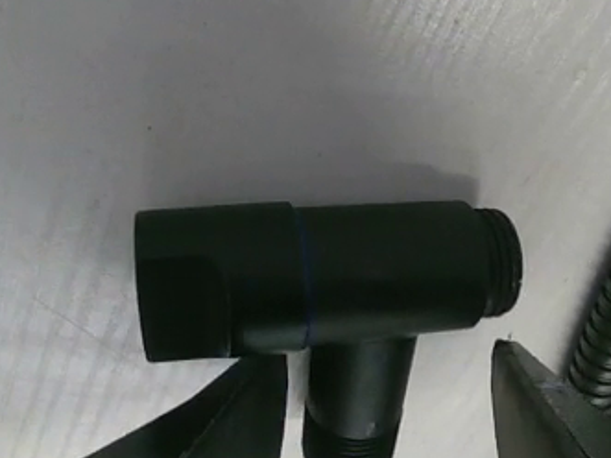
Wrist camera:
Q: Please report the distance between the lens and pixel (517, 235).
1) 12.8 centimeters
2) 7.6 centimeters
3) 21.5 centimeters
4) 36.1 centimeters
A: 1
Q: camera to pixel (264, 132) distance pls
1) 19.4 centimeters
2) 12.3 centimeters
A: 2
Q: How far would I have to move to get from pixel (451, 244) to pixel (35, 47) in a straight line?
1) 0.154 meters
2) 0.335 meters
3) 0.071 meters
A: 3
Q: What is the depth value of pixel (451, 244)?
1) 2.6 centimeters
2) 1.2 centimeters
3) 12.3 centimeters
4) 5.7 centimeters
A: 3
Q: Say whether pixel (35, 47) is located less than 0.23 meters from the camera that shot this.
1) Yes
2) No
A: 1
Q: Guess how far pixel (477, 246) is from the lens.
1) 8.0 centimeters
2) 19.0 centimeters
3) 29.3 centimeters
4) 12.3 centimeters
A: 4
